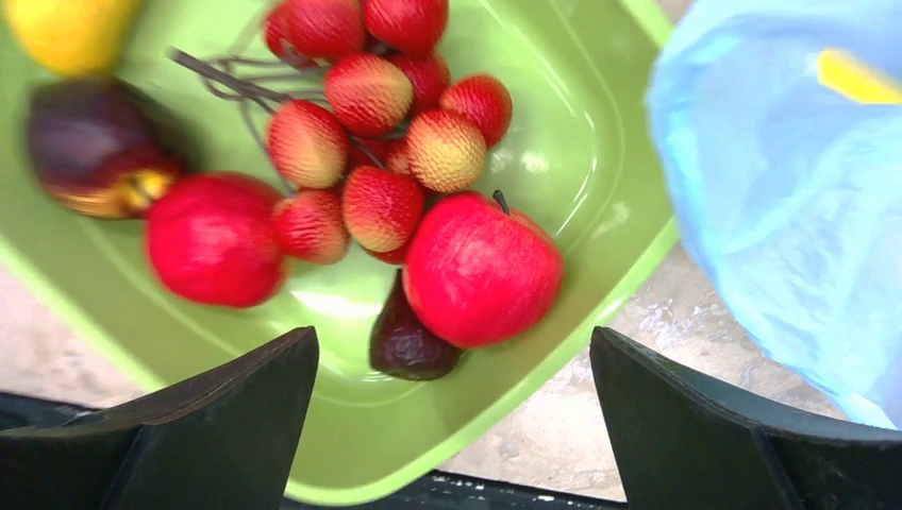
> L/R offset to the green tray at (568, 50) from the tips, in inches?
right: 2.3
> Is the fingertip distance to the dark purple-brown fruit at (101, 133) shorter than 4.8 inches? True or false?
False.
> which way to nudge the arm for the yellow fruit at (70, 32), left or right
left
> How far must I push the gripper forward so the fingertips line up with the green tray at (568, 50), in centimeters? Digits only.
15.6
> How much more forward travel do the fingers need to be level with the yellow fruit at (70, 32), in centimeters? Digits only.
17.1
